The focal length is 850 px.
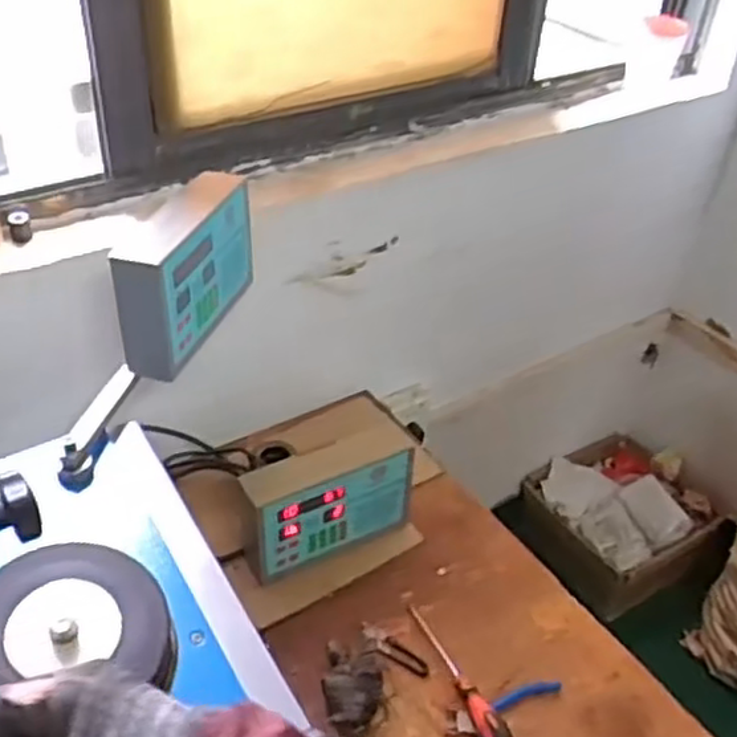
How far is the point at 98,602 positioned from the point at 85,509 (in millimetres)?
330

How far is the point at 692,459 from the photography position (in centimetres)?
193.7

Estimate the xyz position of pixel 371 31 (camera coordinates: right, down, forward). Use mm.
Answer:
(4, -451, 1145)

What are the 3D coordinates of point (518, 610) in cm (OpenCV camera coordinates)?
(18.5, 29.9, 106.2)

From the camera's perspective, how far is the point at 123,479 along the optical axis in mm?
892

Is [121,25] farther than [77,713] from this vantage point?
Yes

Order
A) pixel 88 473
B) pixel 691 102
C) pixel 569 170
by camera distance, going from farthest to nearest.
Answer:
pixel 569 170 > pixel 691 102 > pixel 88 473

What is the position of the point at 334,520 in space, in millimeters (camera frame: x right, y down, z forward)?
(-44, 194, 1088)

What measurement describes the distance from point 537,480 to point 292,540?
0.915 meters

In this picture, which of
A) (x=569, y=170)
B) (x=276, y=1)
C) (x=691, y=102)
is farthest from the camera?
(x=569, y=170)

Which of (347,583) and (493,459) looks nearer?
(347,583)

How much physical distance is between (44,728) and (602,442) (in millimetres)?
1627

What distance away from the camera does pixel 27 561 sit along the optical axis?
557 millimetres

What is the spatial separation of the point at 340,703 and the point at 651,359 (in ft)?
3.889

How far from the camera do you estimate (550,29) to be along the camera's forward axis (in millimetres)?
1828

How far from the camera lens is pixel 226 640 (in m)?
0.799

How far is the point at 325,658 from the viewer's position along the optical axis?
39.50 inches

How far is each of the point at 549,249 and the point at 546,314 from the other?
139mm

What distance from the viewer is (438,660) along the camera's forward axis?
1.007 m

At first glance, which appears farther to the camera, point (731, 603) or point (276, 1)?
point (731, 603)

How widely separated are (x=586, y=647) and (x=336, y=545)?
33.3 centimetres

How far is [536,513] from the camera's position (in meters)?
1.855

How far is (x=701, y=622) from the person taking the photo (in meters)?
1.706
